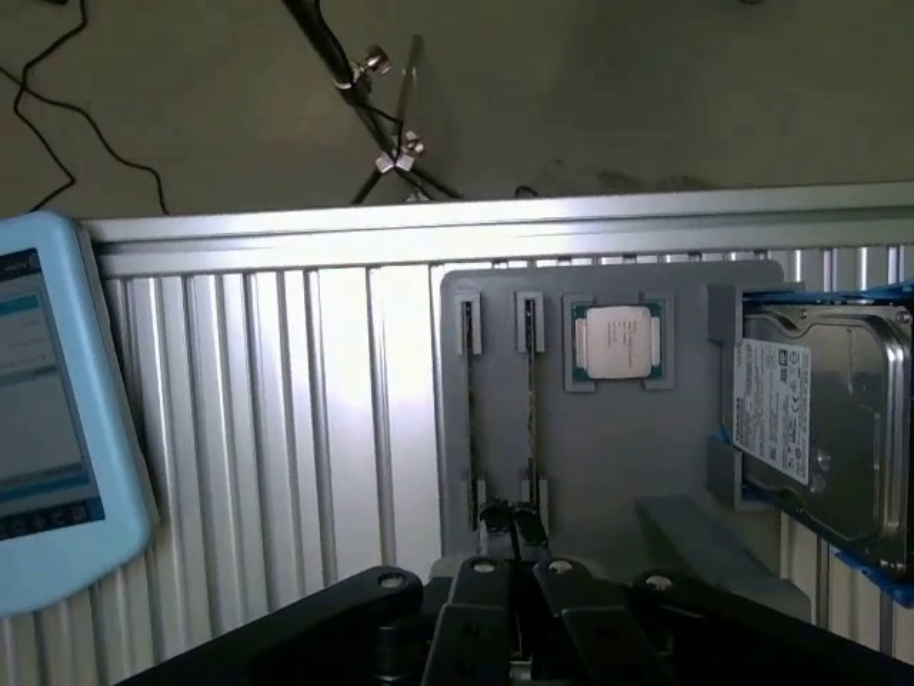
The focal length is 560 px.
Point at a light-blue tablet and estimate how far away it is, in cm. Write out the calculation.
Pixel: (77, 508)
Opposite edges: (78, 227), (78, 590)
Apparent size = 590 - 227 = 363 px
Physical size ~ 21.4 cm
Distance = focal length * physical size / apparent size = 560 * 21.4 / 363 = 33.0 cm
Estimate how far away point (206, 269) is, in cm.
35.3
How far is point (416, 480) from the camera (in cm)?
36.1
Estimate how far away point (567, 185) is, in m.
1.155
